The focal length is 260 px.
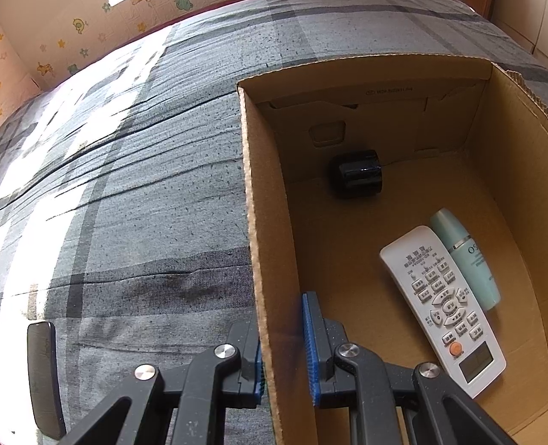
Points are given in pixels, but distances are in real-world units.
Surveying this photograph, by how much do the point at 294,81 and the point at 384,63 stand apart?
0.066 metres

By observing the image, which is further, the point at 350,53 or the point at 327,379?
the point at 350,53

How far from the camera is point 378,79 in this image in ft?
0.519

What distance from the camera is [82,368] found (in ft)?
0.613

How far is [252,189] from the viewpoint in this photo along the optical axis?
0.110 m

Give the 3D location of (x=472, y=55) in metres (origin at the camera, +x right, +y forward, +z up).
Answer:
(0.379, 0.319, 0.332)

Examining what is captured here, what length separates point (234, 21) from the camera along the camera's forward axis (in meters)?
0.512

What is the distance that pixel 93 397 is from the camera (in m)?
0.170

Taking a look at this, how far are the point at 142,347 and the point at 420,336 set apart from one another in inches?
8.95

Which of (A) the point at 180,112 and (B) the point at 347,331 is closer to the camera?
(B) the point at 347,331

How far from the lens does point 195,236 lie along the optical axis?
9.33 inches

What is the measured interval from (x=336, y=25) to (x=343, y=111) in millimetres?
411

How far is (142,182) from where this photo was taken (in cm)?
29.5

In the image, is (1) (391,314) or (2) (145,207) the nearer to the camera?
(1) (391,314)

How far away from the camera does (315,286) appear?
0.624 feet

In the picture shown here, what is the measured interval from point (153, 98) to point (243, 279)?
15.42 inches

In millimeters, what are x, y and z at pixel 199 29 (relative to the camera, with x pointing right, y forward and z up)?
(-200, 531, 508)
